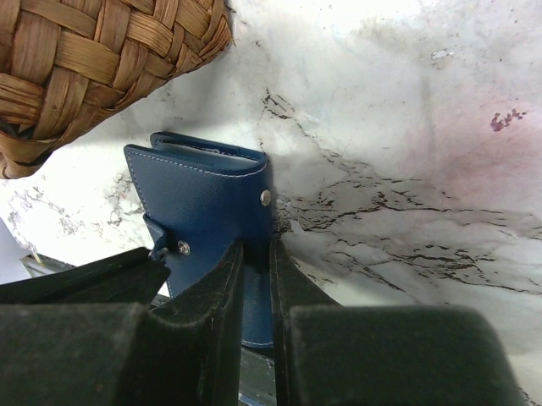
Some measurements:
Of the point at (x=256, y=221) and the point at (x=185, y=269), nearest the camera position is the point at (x=256, y=221).
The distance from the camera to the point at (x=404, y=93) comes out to 3.6 in.
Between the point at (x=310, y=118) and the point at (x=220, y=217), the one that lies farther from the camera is the point at (x=220, y=217).
